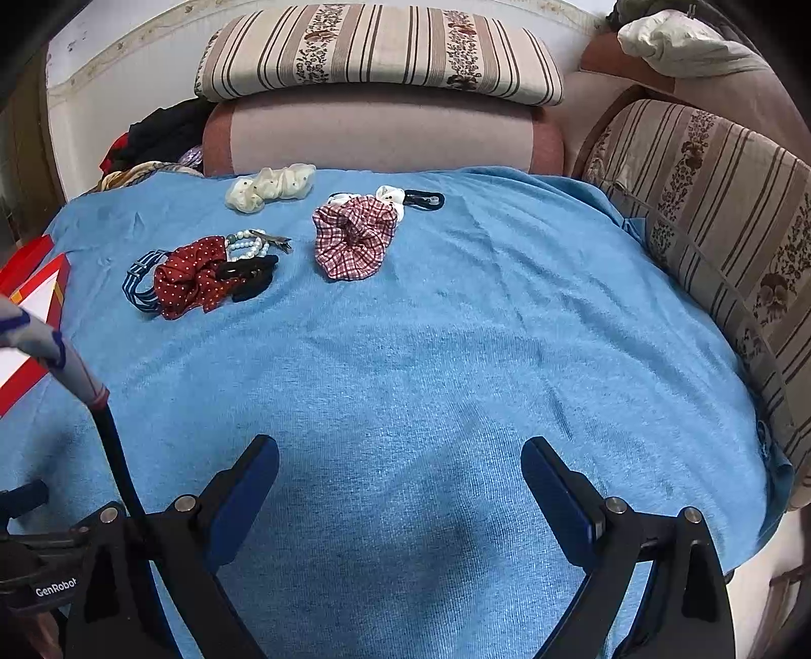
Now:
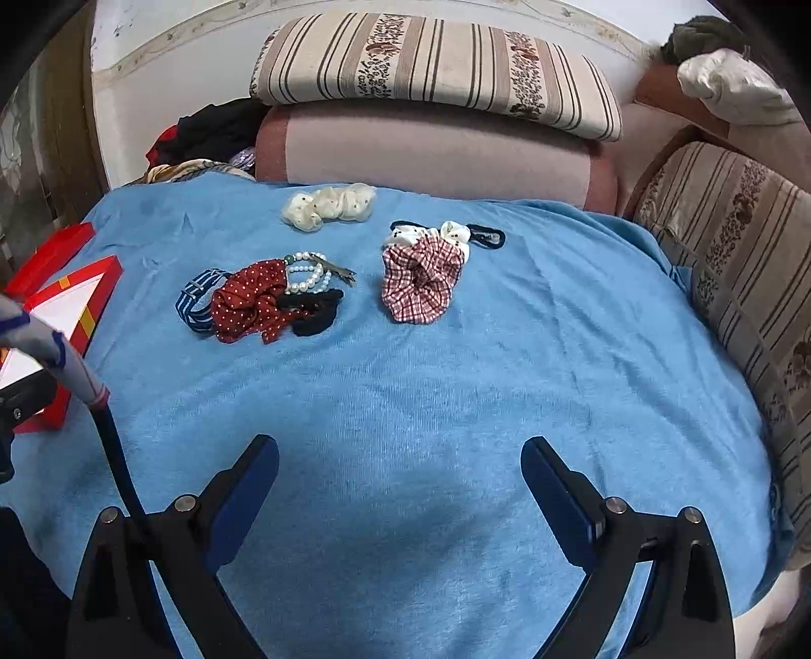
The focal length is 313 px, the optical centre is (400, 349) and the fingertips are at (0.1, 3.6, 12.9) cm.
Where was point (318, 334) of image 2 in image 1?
[254, 298]
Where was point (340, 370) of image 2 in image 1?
[276, 328]
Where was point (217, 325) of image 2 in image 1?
[161, 301]
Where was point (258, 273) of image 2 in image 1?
[197, 248]
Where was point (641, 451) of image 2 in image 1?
[604, 385]
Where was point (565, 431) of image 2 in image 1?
[514, 368]
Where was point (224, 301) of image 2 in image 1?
[165, 276]
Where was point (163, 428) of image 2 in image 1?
[117, 402]
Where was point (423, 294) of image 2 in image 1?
[356, 251]
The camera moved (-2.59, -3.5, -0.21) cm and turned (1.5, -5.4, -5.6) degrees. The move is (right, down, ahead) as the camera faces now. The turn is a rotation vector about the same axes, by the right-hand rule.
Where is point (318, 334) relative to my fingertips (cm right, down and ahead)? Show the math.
In image 1: (254, 298)
Lens distortion: too large to triangulate
Estimated depth ~ 25.9 cm
Right of the camera ~ -7.0 cm
Down from the camera ~ -1.3 cm
Offset = (right, down, depth) - fingertips = (-7.0, -1.3, 25.9) - (0.1, 3.6, 12.9) = (-7.1, -4.9, 13.0) cm
Between the fingers? no
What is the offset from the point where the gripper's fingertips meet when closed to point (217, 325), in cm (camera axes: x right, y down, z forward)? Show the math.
In image 1: (161, 301)
Lens distortion: too large to triangulate
Estimated depth ~ 22.7 cm
Right of the camera ~ -15.2 cm
Down from the camera ~ -2.1 cm
Offset = (right, down, depth) - fingertips = (-15.2, -2.1, 22.7) - (0.1, 3.6, 12.9) = (-15.3, -5.7, 9.8) cm
Between the fingers? no
